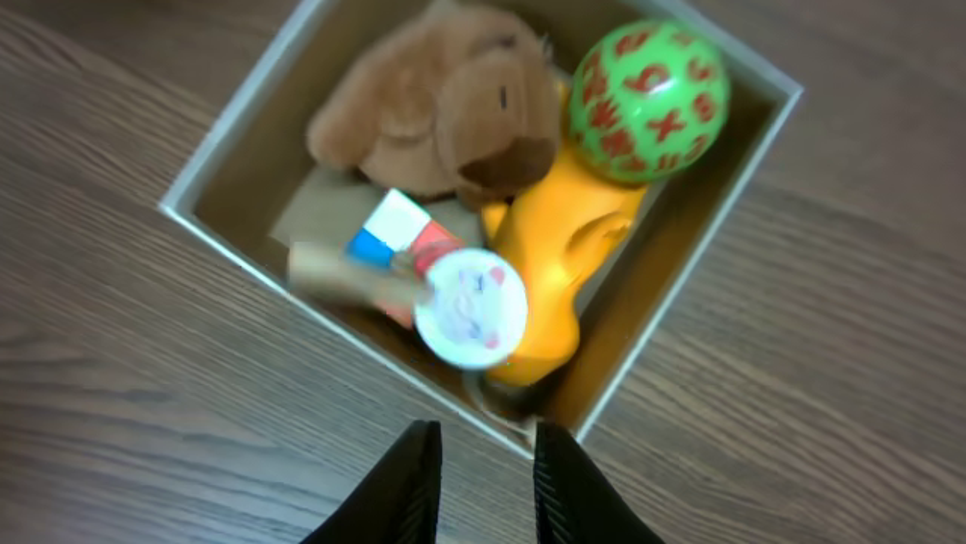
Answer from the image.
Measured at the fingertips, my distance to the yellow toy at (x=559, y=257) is 0.150 meters.
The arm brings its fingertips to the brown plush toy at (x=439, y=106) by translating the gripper 0.017 meters left, 0.048 meters up and 0.141 meters forward.
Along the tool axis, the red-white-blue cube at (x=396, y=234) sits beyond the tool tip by 0.152 meters.
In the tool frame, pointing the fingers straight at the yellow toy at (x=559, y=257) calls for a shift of 0.037 meters right and 0.021 meters down.
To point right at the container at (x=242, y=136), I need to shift 0.101 meters left and 0.037 meters up.
